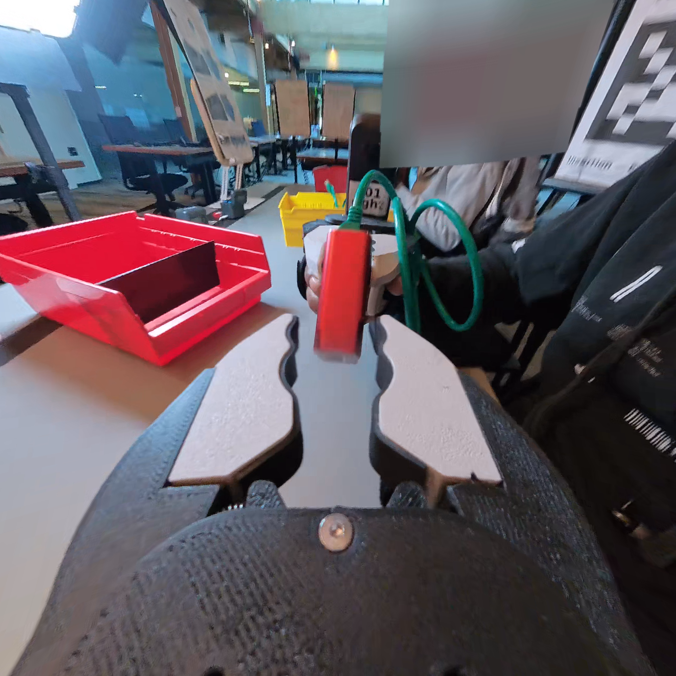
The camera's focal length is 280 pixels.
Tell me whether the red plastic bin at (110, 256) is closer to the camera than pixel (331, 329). no
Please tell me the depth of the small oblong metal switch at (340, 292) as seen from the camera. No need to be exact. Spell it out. one hundred forty-one millimetres
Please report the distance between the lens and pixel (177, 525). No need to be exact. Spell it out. fifty-four millimetres
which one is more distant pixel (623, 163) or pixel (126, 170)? pixel (126, 170)
